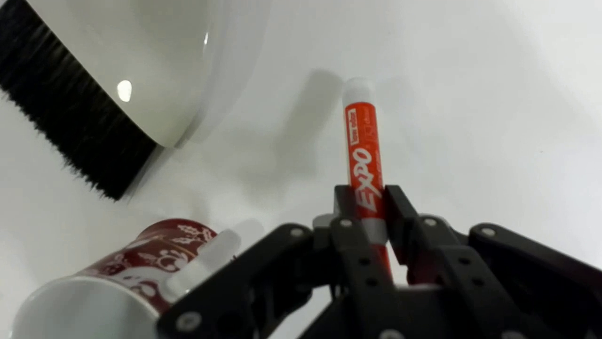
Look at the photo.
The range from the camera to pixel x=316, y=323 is 85 mm.
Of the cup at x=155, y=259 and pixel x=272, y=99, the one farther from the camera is pixel x=272, y=99.
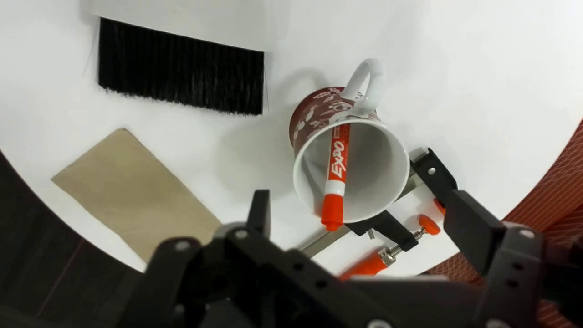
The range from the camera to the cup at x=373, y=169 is 297 mm.
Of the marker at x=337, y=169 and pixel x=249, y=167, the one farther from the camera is pixel x=249, y=167.
